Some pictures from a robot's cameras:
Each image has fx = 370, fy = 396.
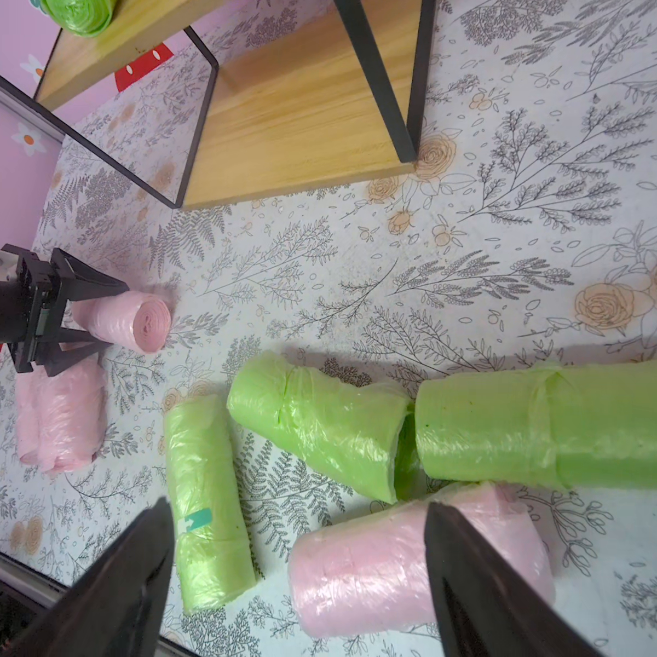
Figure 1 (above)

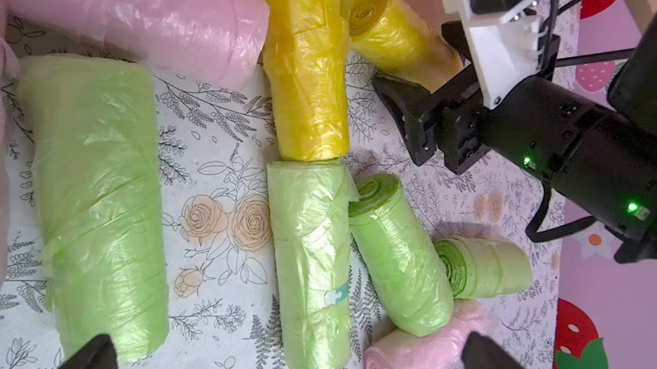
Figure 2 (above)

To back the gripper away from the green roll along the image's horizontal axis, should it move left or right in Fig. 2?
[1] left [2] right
2

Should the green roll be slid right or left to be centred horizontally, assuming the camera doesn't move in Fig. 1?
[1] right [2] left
1

